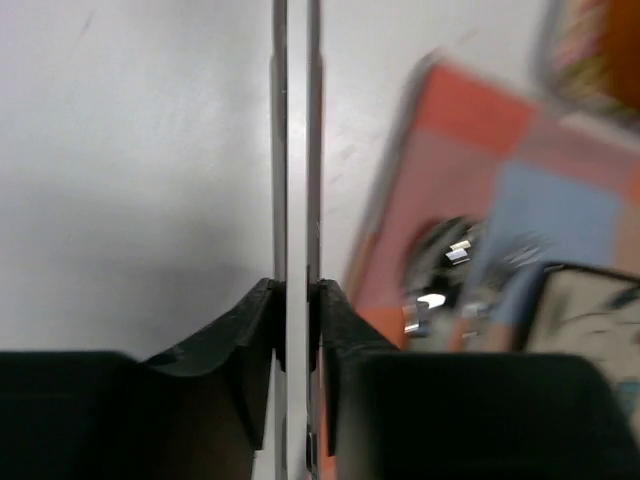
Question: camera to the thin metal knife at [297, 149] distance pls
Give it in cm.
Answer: about 21.5 centimetres

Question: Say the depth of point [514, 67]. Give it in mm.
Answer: about 242 millimetres

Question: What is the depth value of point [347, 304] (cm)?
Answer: about 11.4 centimetres

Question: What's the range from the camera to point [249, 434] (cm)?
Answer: about 7.8 centimetres

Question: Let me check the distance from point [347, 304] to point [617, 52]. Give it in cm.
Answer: about 25.9 centimetres

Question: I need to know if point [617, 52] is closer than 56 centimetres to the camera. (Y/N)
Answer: Y

